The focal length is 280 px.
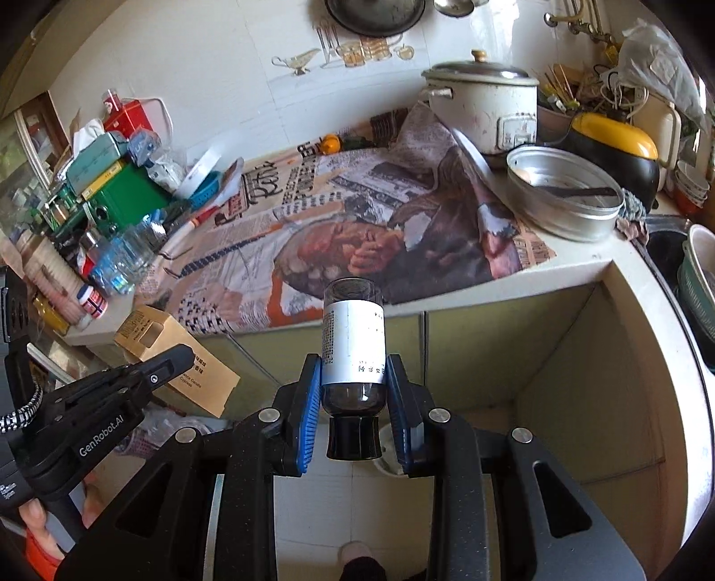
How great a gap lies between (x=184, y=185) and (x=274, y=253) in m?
0.408

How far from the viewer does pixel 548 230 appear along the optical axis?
32.3 cm

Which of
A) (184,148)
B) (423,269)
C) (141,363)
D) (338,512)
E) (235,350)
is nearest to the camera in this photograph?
(141,363)

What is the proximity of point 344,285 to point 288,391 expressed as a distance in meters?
0.050

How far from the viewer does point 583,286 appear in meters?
0.332

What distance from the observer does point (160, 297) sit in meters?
0.448

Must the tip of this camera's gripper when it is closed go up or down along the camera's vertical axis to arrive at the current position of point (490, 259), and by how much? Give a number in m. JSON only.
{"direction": "up", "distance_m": 0.082}

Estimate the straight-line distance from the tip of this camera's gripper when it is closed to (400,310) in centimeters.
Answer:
22.9

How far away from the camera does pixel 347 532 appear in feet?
2.228

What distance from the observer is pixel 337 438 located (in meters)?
0.094

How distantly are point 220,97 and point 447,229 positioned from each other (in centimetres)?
69.8

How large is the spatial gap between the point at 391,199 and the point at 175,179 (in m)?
0.564

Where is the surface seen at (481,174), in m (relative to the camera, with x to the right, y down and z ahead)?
(0.226, -0.207, 0.403)

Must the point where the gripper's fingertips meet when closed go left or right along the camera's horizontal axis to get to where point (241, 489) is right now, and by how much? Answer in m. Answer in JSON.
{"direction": "left", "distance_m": 0.026}

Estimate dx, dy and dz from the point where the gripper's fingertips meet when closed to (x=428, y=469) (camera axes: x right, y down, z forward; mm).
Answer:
(21, 13, -65)

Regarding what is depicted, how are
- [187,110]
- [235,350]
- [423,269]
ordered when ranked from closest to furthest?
[423,269], [235,350], [187,110]

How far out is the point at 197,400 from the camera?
0.566 feet

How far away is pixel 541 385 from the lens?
57.8cm

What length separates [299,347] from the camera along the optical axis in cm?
45.8

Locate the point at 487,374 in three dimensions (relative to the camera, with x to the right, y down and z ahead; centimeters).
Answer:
(33.0, 18.9, 58.2)

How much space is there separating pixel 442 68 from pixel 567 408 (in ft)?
2.484

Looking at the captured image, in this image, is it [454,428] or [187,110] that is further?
[187,110]

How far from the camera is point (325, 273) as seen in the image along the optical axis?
1.231 ft

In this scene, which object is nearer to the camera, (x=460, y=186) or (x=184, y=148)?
(x=460, y=186)

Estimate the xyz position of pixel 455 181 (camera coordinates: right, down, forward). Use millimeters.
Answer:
(172, -186, 399)

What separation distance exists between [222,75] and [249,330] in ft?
2.244

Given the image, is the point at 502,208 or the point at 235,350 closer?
the point at 502,208
